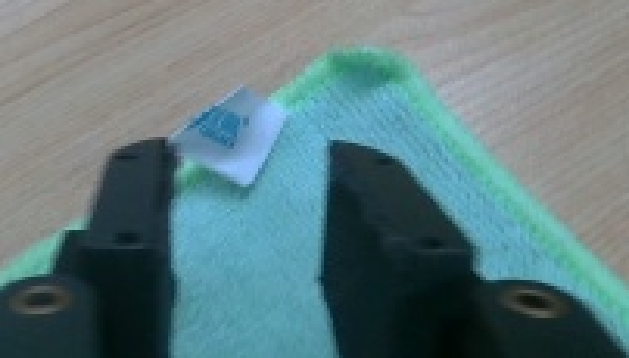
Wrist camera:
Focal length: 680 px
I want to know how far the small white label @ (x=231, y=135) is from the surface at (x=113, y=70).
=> around 0.039m
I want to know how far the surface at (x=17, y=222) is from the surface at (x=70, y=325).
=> around 0.097m
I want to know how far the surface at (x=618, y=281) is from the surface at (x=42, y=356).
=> around 0.153m
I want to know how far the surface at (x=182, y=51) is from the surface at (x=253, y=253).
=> around 0.062m
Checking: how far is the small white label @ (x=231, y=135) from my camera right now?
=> around 0.167m
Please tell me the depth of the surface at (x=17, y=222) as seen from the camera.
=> around 0.151m
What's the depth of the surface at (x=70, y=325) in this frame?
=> around 0.065m
